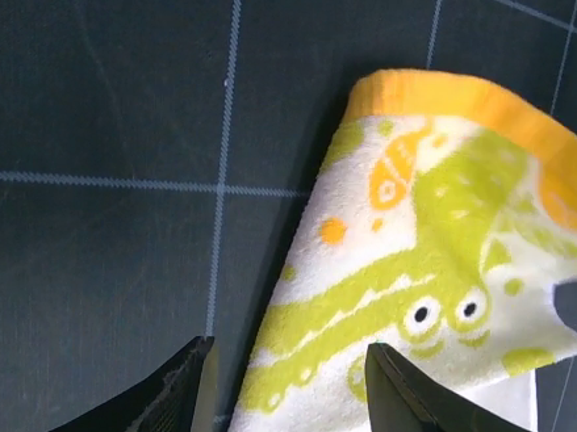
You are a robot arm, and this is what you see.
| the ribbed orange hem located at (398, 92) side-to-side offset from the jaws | Right 4.7 cm |
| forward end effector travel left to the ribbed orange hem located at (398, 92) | 12.8 cm |
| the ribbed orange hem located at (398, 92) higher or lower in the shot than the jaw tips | Higher |
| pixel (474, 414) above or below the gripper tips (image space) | Below |
